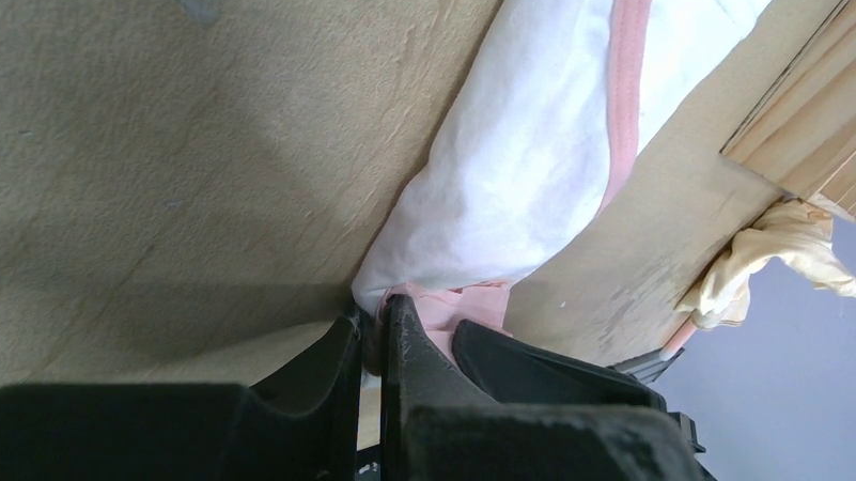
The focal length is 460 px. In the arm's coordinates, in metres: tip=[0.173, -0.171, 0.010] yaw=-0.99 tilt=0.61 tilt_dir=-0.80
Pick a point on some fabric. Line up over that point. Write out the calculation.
Fabric: pixel (788, 235)
Spot straight below the gripper: (374, 292)
Error right in the picture: about 0.410 m
Error up in the picture: about -0.158 m (as if seen from straight overhead; perspective puts the point's pixel above the landing spot)
Picture right, in the arm's axes = (cos(yaw), sin(yaw)) = (cos(-0.99), sin(-0.99)) = (0.549, -0.836)
Picture up, in the arm's axes = (-sin(yaw), cos(yaw)) = (0.836, 0.549)
Move = error right * picture right + error up * picture up = 0.410 * (0.549, -0.836) + (-0.158) * (0.836, 0.549) = (0.093, -0.430) m
Target = tip + move = (0.173, -0.171) + (0.093, -0.430) = (0.266, -0.601) m
Length of the move = sqrt(0.093^2 + (-0.430)^2) = 0.440 m
Lined up before moving (within 0.02 m)? 0.440 >= 0.02, so no
